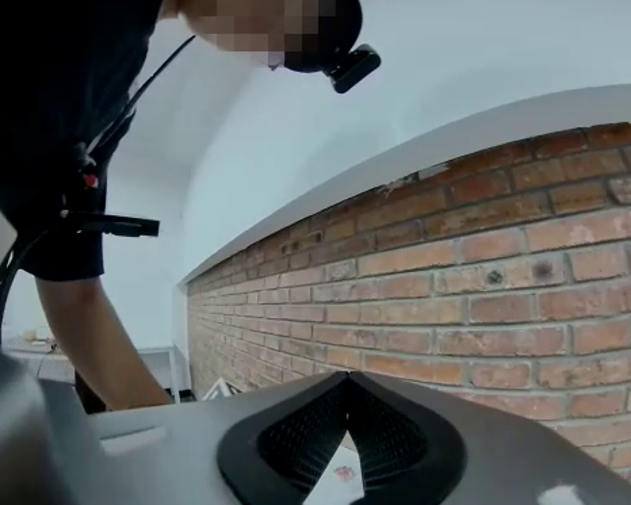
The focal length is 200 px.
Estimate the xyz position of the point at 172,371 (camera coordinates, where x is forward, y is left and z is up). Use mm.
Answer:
(1982, 1770, -1333)

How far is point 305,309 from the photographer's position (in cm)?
59.8

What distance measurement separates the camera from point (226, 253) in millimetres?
961

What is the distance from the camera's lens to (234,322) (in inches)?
39.51

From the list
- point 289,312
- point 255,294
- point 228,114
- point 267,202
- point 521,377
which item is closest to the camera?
point 521,377

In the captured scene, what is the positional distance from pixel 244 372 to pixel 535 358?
108.8cm

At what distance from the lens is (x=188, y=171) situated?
273.3 cm

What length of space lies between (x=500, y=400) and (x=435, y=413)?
0.344 meters

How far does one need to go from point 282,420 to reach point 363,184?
42.2 centimetres

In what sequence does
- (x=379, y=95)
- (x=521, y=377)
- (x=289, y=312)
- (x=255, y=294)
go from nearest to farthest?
(x=521, y=377), (x=379, y=95), (x=289, y=312), (x=255, y=294)

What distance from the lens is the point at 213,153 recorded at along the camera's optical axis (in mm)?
1419

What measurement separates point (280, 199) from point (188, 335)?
2.397m

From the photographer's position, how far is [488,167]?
281 millimetres

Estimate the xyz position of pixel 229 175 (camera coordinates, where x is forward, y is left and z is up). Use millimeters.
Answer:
(926, 404, 362)

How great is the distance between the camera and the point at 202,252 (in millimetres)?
1134

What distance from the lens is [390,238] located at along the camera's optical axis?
421 mm

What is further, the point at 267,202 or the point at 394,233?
the point at 267,202

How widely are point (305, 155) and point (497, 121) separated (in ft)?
1.266

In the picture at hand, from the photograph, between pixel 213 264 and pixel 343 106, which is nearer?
pixel 343 106

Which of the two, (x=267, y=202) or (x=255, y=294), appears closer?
(x=267, y=202)

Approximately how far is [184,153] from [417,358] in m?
3.176

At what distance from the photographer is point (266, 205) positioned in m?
0.577

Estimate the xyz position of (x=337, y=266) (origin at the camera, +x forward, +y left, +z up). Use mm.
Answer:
(525, -58, -35)
